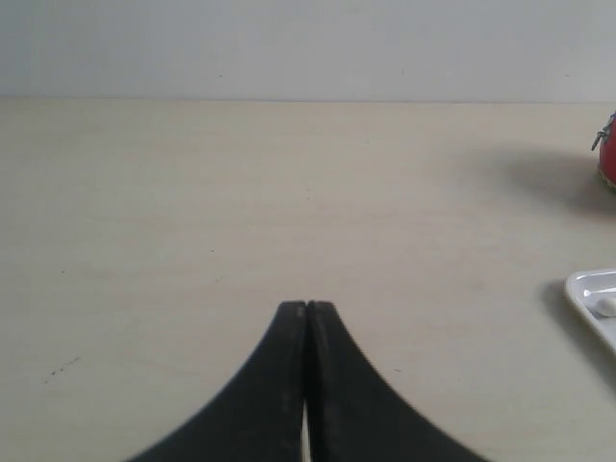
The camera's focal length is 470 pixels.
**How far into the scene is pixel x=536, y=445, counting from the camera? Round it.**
Roughly 27 cm

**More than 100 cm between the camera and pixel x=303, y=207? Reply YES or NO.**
NO

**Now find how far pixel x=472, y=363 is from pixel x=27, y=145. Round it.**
Roughly 50 cm

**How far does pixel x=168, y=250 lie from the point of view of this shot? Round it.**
Roughly 40 cm

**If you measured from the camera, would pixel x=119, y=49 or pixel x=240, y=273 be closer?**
Pixel x=240, y=273

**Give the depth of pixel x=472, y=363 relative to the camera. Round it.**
Roughly 32 cm

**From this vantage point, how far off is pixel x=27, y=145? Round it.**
Roughly 53 cm

